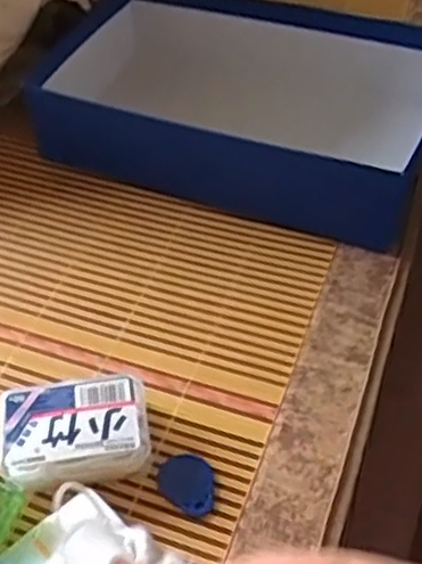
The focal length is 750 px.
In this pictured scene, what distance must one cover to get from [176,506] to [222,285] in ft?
0.533

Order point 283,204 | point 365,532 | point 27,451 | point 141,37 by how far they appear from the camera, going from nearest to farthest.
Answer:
point 27,451, point 365,532, point 283,204, point 141,37

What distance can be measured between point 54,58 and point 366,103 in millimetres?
275

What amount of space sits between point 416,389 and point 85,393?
0.231 meters

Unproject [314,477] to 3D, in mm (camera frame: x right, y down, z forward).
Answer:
(56, 108, 424)

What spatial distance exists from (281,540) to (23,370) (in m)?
0.191

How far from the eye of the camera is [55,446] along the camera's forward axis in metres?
0.406

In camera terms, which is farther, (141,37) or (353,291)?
(141,37)

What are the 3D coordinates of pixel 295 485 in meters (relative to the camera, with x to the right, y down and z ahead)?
(0.046, 0.112, 0.420)

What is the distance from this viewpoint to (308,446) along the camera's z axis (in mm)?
438

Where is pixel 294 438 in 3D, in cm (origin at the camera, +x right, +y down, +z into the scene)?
(4.7, 9.0, 44.2)

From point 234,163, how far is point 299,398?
0.169m

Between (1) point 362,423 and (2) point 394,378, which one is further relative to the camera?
(2) point 394,378

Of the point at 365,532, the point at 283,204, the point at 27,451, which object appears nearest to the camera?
the point at 27,451

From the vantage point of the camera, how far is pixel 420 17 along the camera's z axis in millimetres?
697

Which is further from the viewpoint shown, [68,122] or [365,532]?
[68,122]

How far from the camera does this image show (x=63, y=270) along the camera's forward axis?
1.730 ft

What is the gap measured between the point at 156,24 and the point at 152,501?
42.0cm

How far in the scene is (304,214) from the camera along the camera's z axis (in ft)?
1.774

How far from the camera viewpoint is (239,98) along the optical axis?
2.201ft

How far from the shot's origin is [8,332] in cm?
49.4

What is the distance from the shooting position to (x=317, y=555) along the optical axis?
0.257 meters

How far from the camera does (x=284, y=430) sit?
444mm
